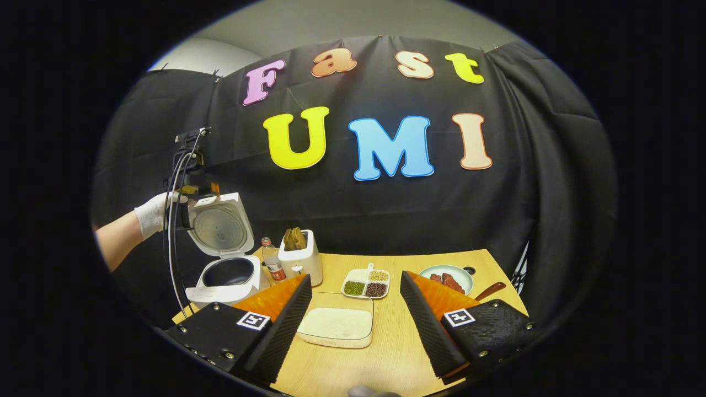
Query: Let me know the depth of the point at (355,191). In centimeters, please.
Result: roughly 77.3 cm
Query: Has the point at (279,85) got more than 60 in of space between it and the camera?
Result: no
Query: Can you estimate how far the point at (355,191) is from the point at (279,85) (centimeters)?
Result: roughly 73.8 cm
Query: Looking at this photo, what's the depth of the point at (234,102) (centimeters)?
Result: roughly 69.6 cm
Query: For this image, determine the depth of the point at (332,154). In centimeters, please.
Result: roughly 74.1 cm
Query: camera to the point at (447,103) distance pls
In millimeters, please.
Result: roughly 611 mm
